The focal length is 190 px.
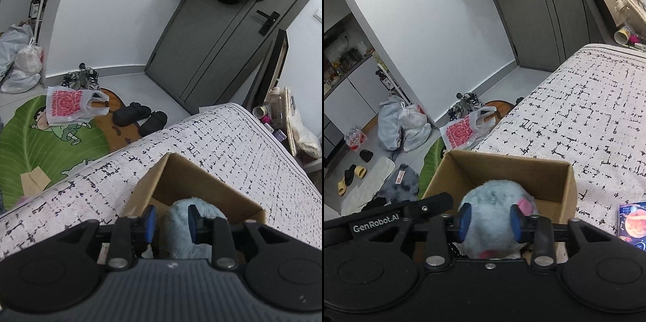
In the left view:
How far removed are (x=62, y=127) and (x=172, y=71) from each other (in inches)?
38.94

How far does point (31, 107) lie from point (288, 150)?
1356 millimetres

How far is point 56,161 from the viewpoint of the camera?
707 millimetres

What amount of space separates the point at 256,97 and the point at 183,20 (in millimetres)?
917

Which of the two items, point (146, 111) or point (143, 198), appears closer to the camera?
point (143, 198)

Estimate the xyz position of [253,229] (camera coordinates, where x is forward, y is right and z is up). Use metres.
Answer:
(0.081, 0.047, -0.035)

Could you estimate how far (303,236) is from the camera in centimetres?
35.6

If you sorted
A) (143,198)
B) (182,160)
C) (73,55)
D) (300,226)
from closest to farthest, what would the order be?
(143,198) → (182,160) → (300,226) → (73,55)

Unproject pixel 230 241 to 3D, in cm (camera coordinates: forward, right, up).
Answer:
(7.2, 3.1, -3.6)

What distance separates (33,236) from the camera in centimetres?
16.2

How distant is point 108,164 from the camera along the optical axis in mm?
269

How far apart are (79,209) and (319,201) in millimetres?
811

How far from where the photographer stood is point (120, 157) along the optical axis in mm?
286

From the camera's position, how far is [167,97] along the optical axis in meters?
1.438

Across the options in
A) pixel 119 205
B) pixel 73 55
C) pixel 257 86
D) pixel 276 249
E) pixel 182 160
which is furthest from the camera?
pixel 73 55

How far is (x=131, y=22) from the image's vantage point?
0.989 metres

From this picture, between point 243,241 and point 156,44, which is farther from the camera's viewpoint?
point 156,44

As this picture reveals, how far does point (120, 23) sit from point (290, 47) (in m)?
1.097

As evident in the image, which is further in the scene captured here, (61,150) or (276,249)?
(61,150)

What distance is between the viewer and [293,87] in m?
0.868

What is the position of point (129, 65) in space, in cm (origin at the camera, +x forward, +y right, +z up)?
(134.7, -26.7, 77.2)

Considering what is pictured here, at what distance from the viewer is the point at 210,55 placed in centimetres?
114.0

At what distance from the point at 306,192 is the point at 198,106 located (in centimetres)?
103.4
